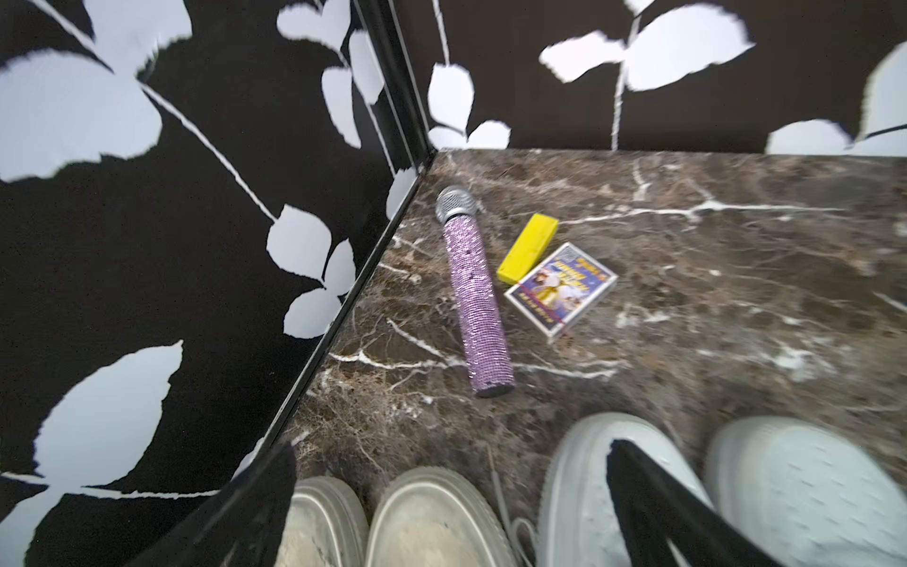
does the purple rhinestone microphone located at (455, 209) fall within 8.2 inches of gripper tips
(A) No (B) Yes
Answer: A
Does reaching the yellow block mean moving the hand left or right?
(A) left (B) right
Answer: B
Teleop check — nudging the hand 8 inches forward, would it still be short of the yellow block?
(A) Yes (B) No
Answer: A
